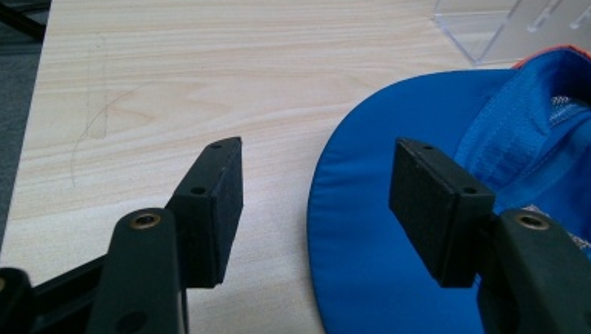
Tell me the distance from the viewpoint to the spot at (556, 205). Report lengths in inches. 7 inches.
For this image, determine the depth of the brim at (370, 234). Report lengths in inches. 6 inches.
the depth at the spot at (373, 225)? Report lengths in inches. 6 inches.
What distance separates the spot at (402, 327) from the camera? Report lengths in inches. 5 inches.
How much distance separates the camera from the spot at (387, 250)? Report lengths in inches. 6 inches.
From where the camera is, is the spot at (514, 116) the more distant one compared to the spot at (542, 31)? No.
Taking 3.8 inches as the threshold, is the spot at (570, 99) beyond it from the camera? Yes.
